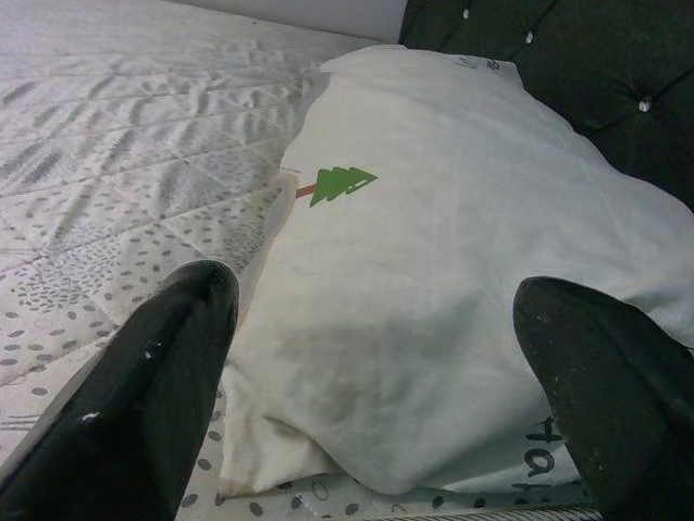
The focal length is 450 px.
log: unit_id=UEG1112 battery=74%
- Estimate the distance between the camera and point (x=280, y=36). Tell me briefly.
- Depth: 45.4 inches.
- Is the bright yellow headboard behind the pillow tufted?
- The headboard is tufted, but it is dark rather than bright yellow.
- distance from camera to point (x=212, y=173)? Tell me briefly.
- Roughly 20.9 inches.
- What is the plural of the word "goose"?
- The plural of "goose" is "geese".
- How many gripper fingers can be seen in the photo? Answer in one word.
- Two
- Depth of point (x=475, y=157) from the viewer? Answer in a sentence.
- The camera is 11.8 inches from point (x=475, y=157).
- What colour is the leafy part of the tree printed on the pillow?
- The leafy part of the tree is green.
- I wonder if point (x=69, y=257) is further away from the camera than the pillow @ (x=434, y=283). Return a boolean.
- true
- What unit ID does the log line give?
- The unit ID in the log line is UEG1112.
